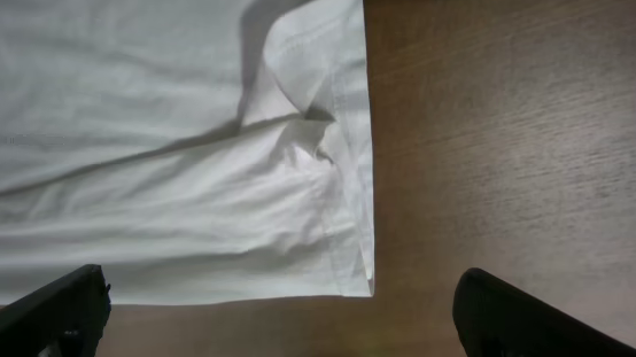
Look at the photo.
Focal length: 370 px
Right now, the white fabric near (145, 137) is 17.2 centimeters from the gripper tips.
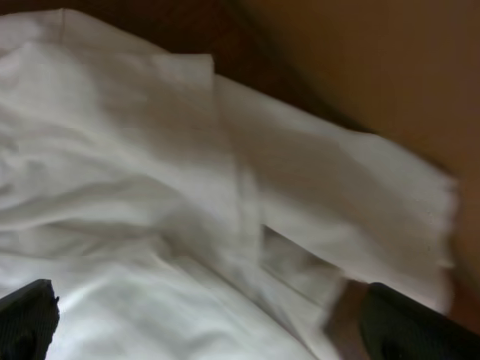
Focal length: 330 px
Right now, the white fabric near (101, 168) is 10.1 centimeters from the gripper tips.
